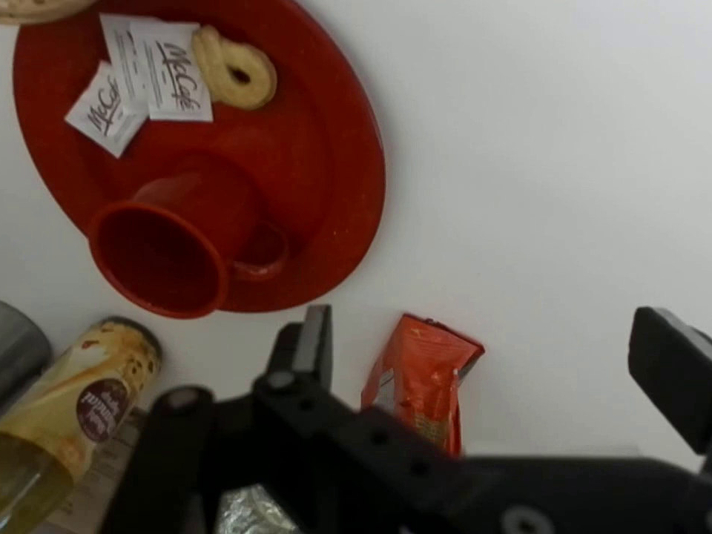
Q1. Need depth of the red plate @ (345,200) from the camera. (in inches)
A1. 15.2 in

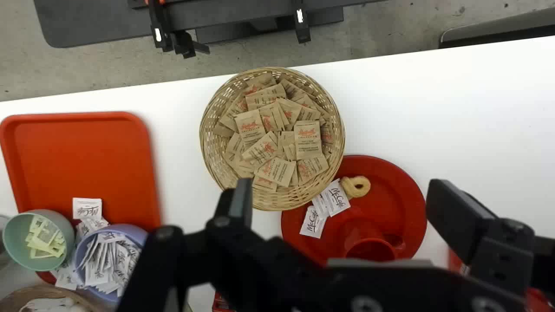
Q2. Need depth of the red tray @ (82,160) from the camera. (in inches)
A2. 24.8 in

